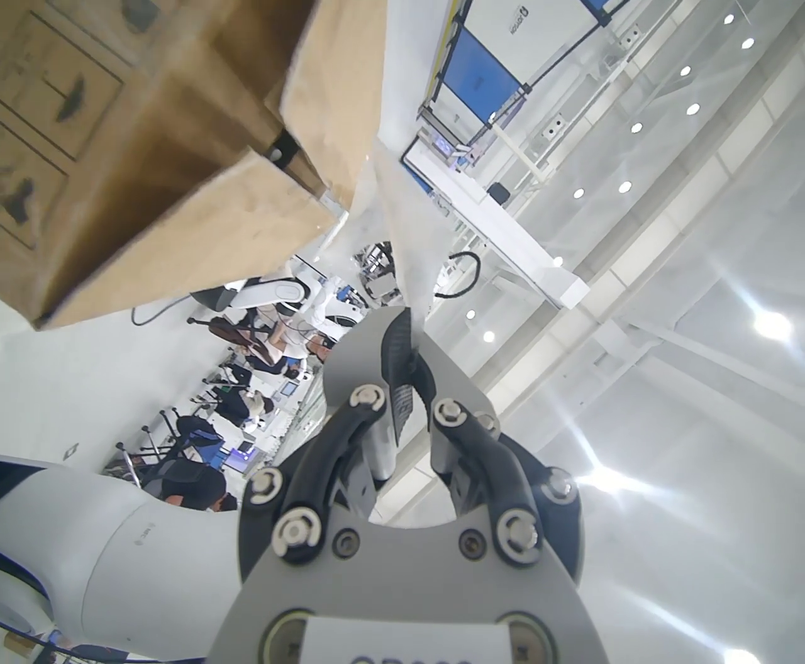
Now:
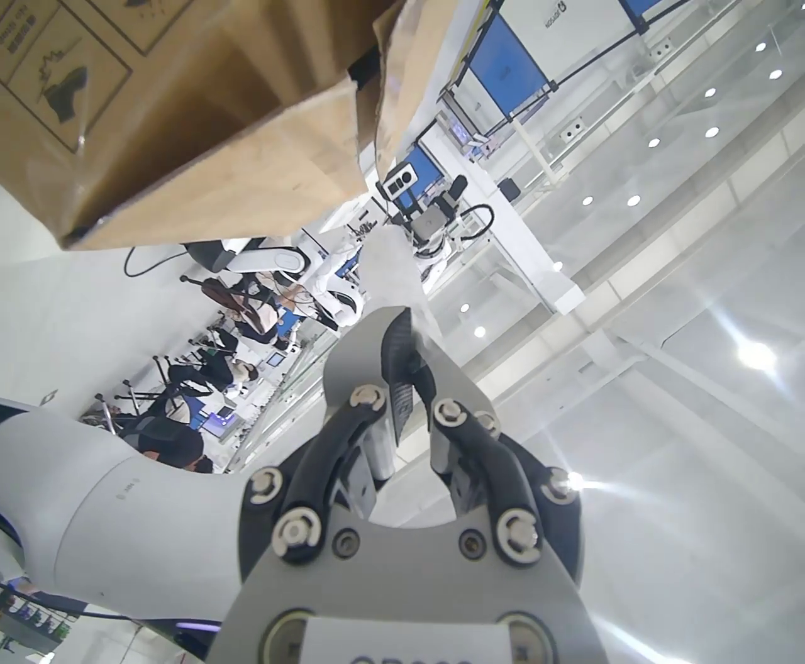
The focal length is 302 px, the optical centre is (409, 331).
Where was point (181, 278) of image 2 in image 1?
[188, 320]
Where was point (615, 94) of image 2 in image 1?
[591, 86]
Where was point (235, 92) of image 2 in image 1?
[170, 171]
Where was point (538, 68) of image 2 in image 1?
[510, 74]
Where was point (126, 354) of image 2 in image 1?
[143, 400]
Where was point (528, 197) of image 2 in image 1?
[519, 198]
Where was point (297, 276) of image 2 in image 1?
[298, 306]
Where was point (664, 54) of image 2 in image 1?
[634, 40]
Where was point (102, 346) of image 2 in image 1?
[120, 395]
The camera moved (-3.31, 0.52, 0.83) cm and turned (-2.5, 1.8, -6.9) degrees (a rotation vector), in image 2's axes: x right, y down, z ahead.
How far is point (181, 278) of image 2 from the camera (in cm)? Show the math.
In image 1: (188, 320)
Lens distortion: too large to triangulate
Estimated depth ≈ 237.7 cm
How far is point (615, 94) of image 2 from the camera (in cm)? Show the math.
In image 1: (591, 86)
Lens distortion: too large to triangulate
Estimated depth ≈ 456.5 cm
